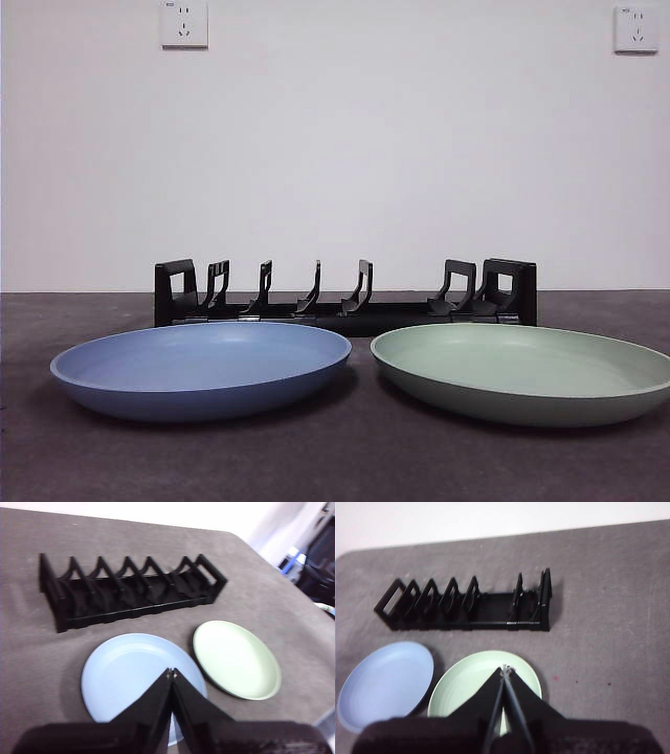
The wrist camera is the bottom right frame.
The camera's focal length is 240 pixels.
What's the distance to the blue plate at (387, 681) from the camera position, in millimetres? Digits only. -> 510
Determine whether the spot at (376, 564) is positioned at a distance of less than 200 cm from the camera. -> yes
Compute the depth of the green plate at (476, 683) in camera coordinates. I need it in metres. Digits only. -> 0.463
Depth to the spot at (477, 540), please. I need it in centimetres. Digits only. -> 83.5
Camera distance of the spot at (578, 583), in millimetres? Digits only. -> 581
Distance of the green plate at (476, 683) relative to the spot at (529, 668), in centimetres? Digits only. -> 11.2
